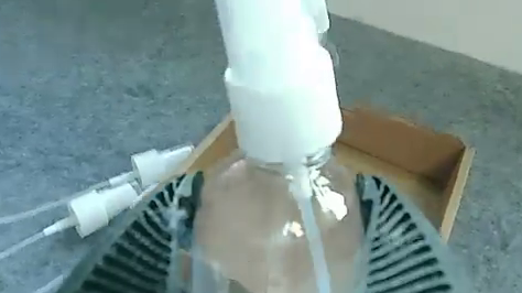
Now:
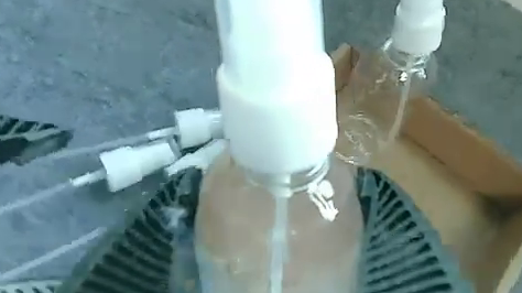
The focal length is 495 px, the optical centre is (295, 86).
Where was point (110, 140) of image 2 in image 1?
[75, 197]
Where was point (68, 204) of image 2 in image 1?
[40, 256]
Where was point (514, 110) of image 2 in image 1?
[431, 109]
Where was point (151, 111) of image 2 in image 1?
[109, 167]
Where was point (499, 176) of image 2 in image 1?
[425, 148]
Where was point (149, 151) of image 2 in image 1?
[113, 193]
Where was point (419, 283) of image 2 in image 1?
on the gripper
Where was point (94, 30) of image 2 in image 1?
[48, 116]
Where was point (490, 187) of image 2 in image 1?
[422, 162]
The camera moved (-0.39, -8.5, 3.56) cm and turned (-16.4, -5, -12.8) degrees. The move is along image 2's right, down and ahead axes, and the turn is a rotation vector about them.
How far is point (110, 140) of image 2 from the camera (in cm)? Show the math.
Match in image 1: (75, 197)
Lens distortion: small
Corrected for the turn = (75, 197) rotated by (16.4, 5, 12.8) degrees = (124, 9)
Shift in y = 9 - 140 = -131 px
Pixels from centre = 9 - 86 = -77 px
Depth = (focal length * move down - pixels from centre * move ahead) / shift = (495 * (-8.5) - (-77) * 3.56) / (-131) = (-4207.5 - (-274.12)) / (-131) = -3933.38 / (-131) = 30.0 cm
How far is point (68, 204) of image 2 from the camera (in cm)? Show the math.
Match in image 1: (40, 256)
Lens distortion: small
Corrected for the turn = (40, 256) rotated by (16.4, 5, 12.8) degrees = (87, 55)
Shift in y = 55 - 204 = -149 px
Pixels from centre = 55 - 86 = -31 px
Depth = (focal length * move down - pixels from centre * move ahead) / shift = (495 * (-8.5) - (-31) * 3.56) / (-149) = (-4207.5 - (-110.36)) / (-149) = -4097.14 / (-149) = 27.5 cm
